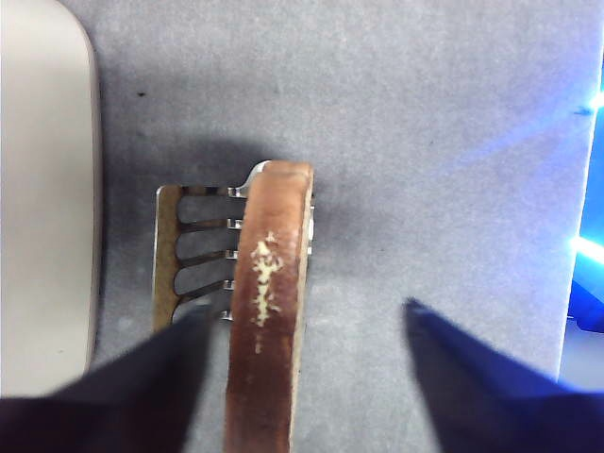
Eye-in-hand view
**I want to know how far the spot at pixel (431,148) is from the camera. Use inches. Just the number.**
9.3

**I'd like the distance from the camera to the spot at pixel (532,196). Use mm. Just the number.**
229

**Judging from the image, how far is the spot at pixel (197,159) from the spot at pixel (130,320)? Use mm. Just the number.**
114

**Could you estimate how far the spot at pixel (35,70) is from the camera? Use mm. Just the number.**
204

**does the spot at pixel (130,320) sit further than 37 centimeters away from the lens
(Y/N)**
N

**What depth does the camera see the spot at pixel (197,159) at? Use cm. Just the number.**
26.0

